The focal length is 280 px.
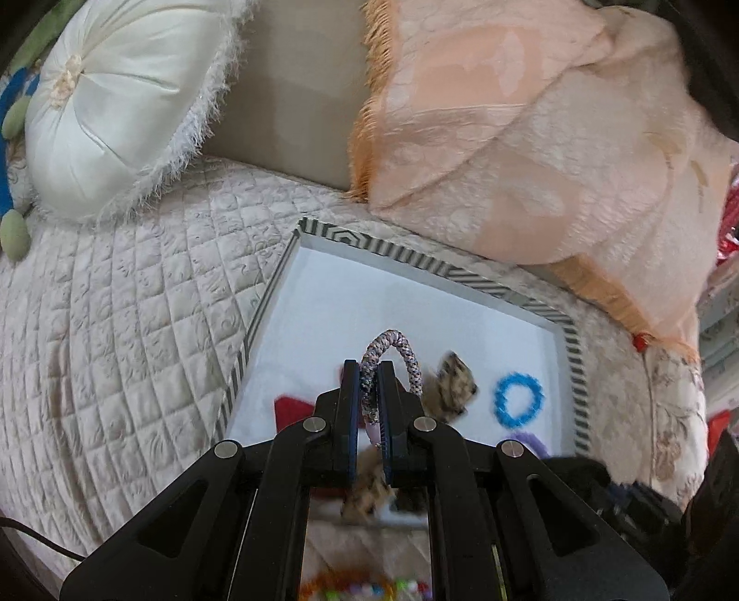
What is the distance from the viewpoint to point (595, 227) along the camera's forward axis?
249 millimetres

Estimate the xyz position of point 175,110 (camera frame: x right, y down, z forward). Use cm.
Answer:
(-17.8, -18.0, 17.6)

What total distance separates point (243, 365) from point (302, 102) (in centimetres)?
30.3

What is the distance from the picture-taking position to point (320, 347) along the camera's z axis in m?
0.22

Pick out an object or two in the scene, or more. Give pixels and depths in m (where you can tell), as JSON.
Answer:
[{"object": "peach throw", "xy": [530, 138], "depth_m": 0.231}, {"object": "round white satin cushion", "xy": [110, 107]}, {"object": "quilted cream bedspread", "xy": [115, 323]}, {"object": "taupe upholstered headboard", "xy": [295, 93], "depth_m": 0.269}]

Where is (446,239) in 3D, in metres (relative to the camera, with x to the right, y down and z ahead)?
(0.096, -0.076, 0.324)

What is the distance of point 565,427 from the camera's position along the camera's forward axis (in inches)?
9.25

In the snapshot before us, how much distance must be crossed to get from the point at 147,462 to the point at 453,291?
318 millimetres

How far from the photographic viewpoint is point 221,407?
0.15 metres

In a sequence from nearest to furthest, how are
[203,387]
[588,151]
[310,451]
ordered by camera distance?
1. [310,451]
2. [203,387]
3. [588,151]

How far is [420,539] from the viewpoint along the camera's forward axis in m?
0.16

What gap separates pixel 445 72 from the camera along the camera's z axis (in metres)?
0.19

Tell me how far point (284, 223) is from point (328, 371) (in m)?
0.17

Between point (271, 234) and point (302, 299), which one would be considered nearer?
point (302, 299)

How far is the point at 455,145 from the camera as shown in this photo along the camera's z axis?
245 millimetres

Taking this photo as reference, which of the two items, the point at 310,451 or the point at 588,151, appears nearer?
the point at 310,451

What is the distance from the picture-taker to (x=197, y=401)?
0.18 metres

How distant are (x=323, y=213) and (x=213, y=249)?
13.1 cm
